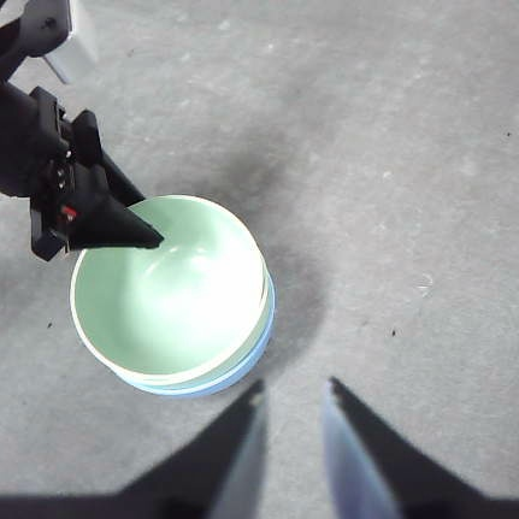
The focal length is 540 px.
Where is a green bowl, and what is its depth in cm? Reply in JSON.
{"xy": [163, 313], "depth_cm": 43.0}
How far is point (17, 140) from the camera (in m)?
0.32
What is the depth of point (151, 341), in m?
0.42
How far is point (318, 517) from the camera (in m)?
0.37
